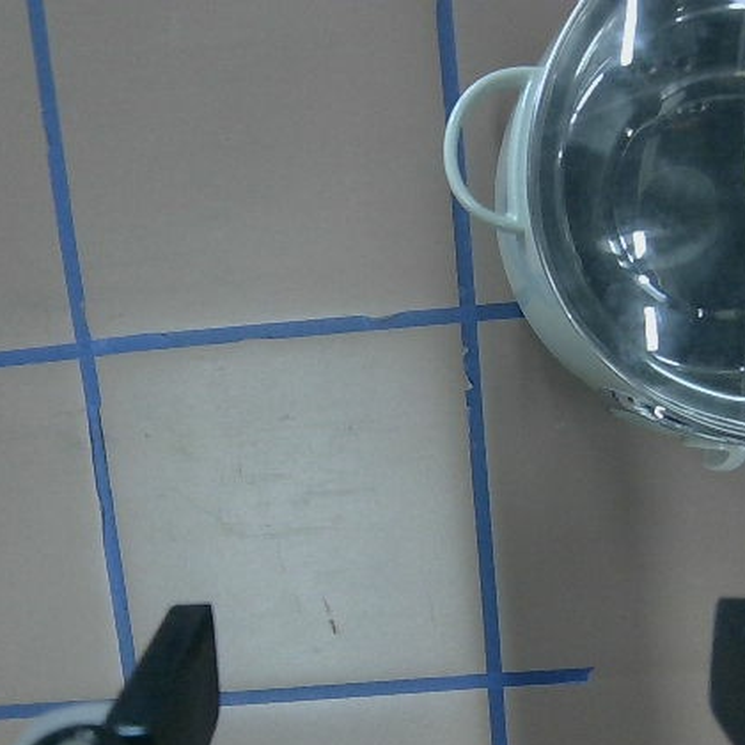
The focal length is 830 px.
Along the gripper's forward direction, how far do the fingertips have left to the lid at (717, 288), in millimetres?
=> 316
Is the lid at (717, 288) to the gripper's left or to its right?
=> right
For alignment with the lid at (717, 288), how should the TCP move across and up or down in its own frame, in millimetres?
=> right: 154, up: 50
